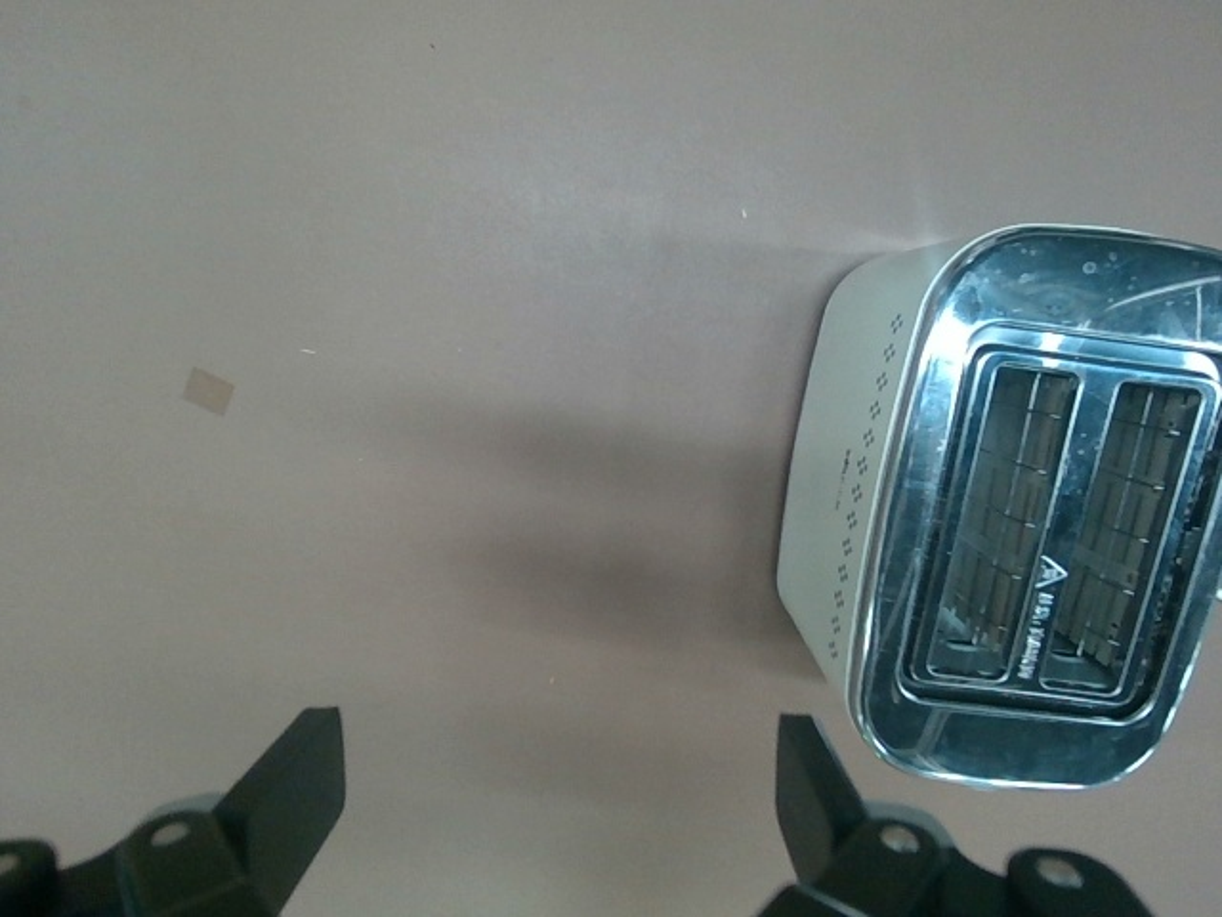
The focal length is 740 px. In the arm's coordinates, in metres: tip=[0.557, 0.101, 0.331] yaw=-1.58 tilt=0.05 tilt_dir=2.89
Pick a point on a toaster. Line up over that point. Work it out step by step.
Toaster: pixel (1011, 507)
Where the gripper would land: (600, 467)
Error right in the image ≈ 0.191 m
Error up in the image ≈ 0.007 m (measured in the arm's xy plane; from this camera angle, the point appears below the landing spot)
Image right, in the arm's axes = (cos(yaw), sin(yaw)) = (cos(-1.58), sin(-1.58)) = (-0.009, -1.000)
Image up, in the arm's axes = (-sin(yaw), cos(yaw)) = (1.000, -0.009)
Move = error right × image right + error up × image up = 0.191 × (-0.009, -1.000) + 0.007 × (1.000, -0.009) = (0.005, -0.191) m
New position = tip + move = (0.557, 0.101) + (0.005, -0.191) = (0.562, -0.090) m
Distance to move = √(0.005² + (-0.191)²) = 0.191 m
Lined up already (within 0.02 m)? 0.191 ≥ 0.02, so no
